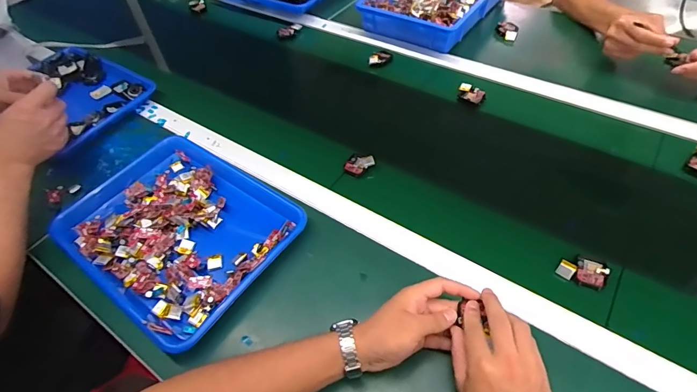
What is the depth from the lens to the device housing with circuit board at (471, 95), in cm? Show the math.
Opposite edges: (458, 88), (484, 100)
Actual span across the line of sight ≈ 5.5 cm
Apparent span = sqrt((484 - 458)^2 + (100 - 88)^2) = 29 px
Focal length ≈ 390 px
Distance from the camera = focal length * actual span / apparent span = 390 * 5.5 / 29 = 74.0 cm
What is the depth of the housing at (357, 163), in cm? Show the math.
Opposite edges: (343, 164), (375, 164)
Actual span across the line of sight ≈ 5.3 cm
Apparent span = 375 - 343 = 32 px
Distance from the camera = focal length * actual span / apparent span = 390 * 5.3 / 32 = 64.6 cm
